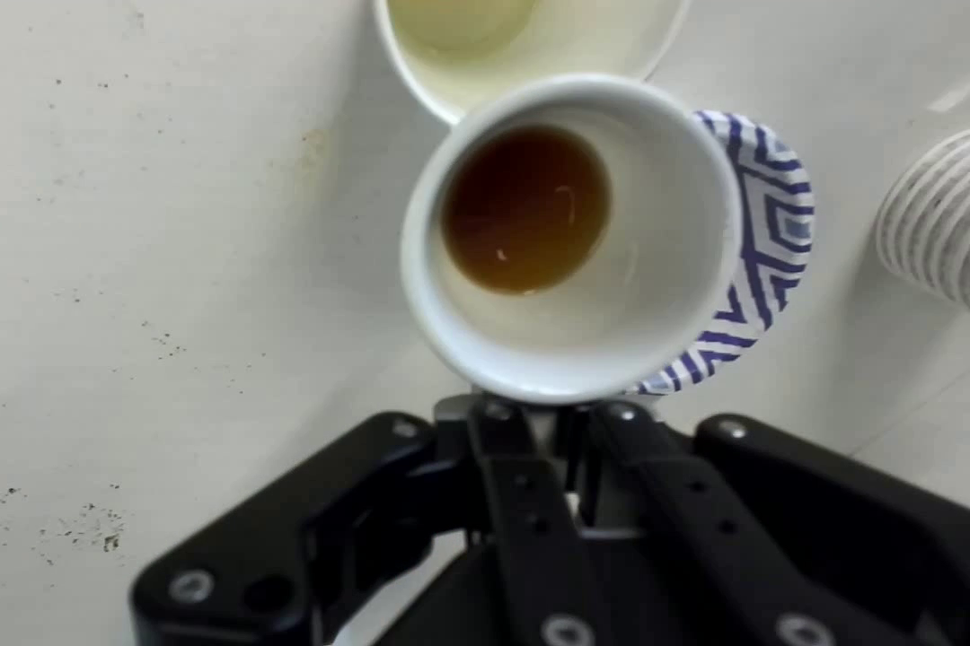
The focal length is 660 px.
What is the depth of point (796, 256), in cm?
32.6
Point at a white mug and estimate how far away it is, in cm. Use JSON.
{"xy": [557, 346], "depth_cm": 15.0}
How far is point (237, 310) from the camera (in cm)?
33.1
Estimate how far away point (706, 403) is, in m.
0.415
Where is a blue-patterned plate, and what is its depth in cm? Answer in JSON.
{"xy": [768, 167], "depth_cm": 30.2}
